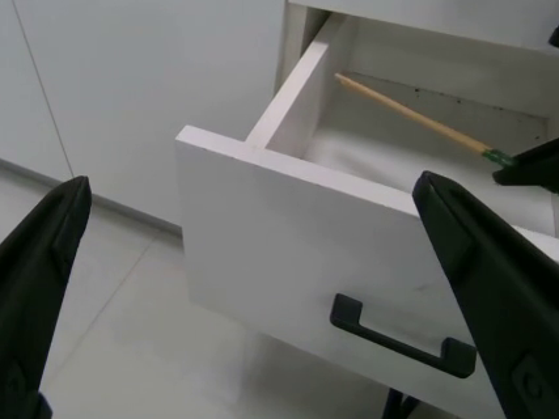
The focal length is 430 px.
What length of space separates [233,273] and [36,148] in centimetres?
56.9

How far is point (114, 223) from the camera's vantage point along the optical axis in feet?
2.702

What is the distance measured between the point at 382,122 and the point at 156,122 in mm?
312

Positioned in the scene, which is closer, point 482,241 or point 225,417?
point 482,241

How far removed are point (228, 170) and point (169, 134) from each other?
35.6cm

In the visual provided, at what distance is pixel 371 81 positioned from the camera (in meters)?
0.649

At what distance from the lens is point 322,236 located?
297mm

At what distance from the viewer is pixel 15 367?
7.3 centimetres

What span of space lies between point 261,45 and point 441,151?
0.267 m

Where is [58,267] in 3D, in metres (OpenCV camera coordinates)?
(-0.053, 0.014, 0.097)

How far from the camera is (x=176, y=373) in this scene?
0.661m

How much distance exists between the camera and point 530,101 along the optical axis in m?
0.620

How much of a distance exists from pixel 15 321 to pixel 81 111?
2.089 feet

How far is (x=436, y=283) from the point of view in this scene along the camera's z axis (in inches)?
11.43

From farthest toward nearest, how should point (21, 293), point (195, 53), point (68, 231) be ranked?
1. point (195, 53)
2. point (68, 231)
3. point (21, 293)

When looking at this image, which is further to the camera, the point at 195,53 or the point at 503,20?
the point at 195,53

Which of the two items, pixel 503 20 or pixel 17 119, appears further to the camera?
pixel 17 119

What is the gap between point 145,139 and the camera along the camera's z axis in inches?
24.54

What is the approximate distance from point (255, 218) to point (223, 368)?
448 mm

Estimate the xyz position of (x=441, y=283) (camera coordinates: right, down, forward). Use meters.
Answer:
(0.103, 0.048, 0.289)

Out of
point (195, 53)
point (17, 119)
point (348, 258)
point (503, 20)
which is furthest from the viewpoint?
point (17, 119)

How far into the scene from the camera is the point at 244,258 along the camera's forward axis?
0.346m

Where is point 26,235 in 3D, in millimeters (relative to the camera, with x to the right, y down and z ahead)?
(-58, 6, 92)
